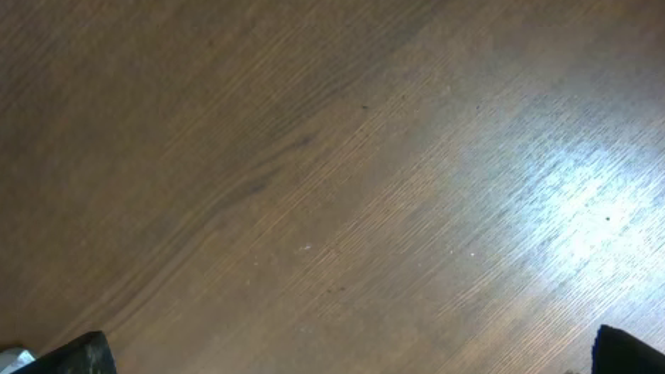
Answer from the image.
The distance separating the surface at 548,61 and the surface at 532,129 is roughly 0.053 m.
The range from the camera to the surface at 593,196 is 0.375 m.
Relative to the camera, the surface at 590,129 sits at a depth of 0.365 m.
